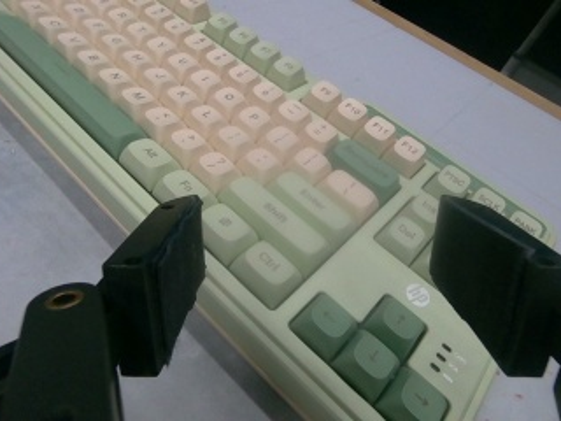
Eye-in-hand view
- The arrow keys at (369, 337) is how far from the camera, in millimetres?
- Somewhere near 129 mm.
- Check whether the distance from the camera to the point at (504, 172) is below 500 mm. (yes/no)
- Yes.
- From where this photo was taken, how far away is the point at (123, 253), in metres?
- The depth is 0.071 m.
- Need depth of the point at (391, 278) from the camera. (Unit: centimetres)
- It's about 15.4 cm away.
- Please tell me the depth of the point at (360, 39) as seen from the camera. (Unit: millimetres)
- That's 370 mm.
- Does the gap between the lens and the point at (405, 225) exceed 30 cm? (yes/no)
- No.
